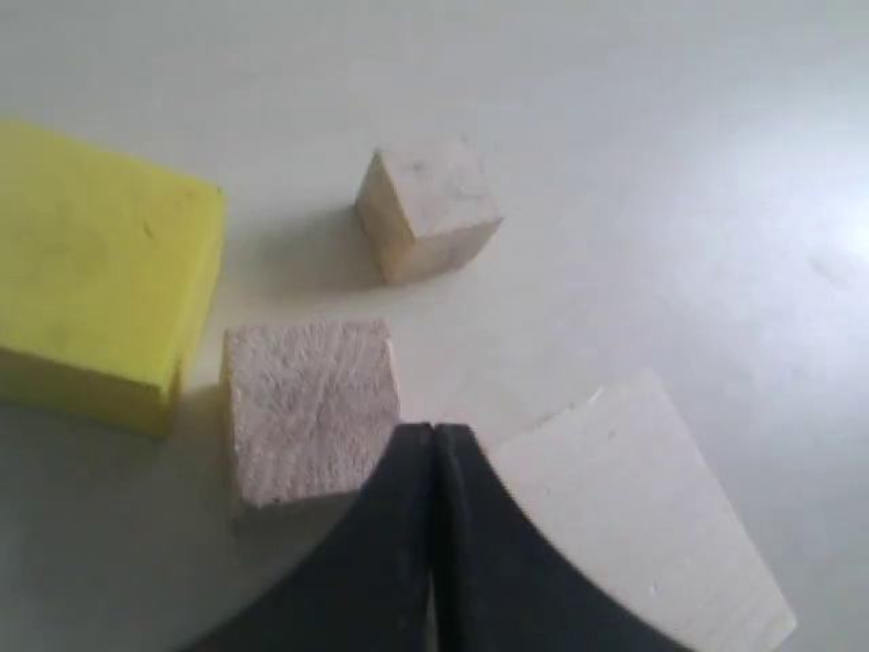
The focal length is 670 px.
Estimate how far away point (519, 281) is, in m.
0.291
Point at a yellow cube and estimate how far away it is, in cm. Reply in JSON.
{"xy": [113, 237], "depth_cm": 17.8}
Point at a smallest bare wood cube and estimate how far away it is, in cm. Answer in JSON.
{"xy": [427, 209], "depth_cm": 24.1}
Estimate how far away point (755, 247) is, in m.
0.347
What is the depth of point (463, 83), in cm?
32.2
